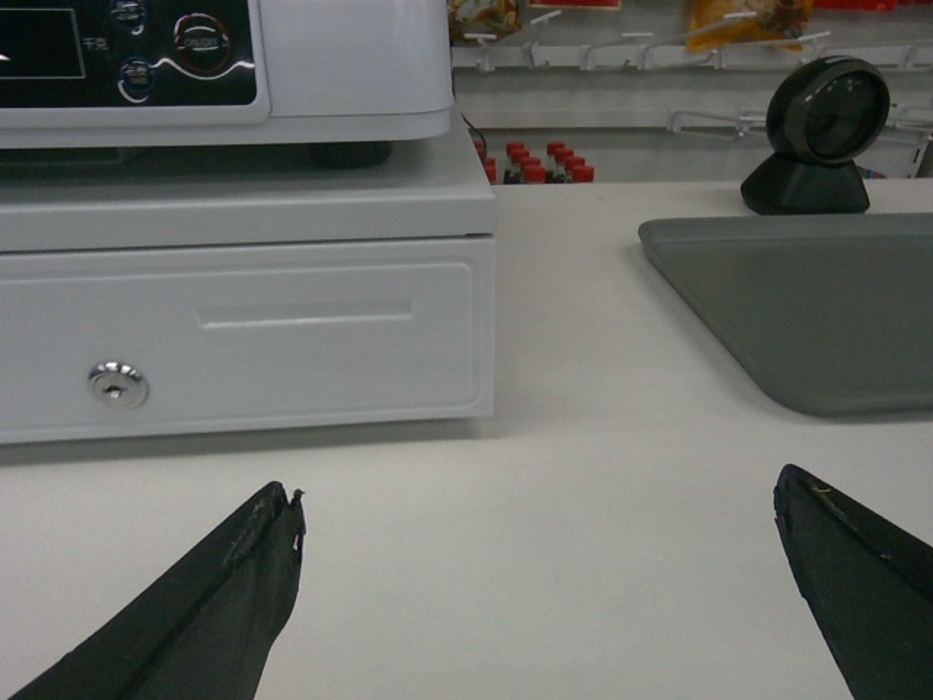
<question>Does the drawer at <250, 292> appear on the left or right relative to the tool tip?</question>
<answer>I'm going with left.</answer>
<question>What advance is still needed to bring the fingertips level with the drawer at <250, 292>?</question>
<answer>The drawer at <250, 292>: 0.124 m.</answer>
